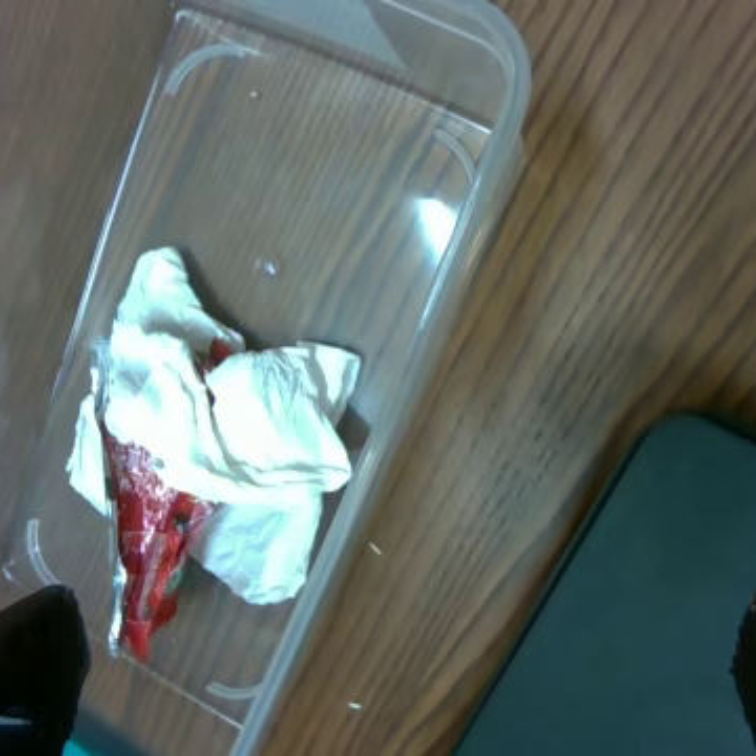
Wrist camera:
The gap between the jaw tips and the white napkin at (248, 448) is about 18 centimetres.
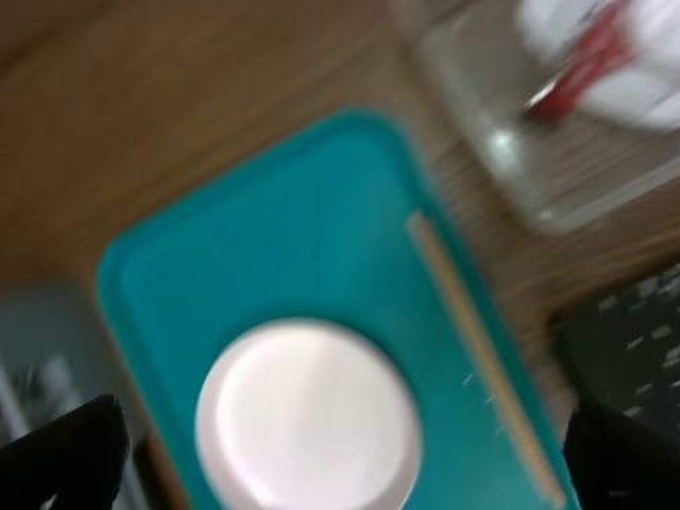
The gap between the jaw tips and the teal tray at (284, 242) is about 30 centimetres.
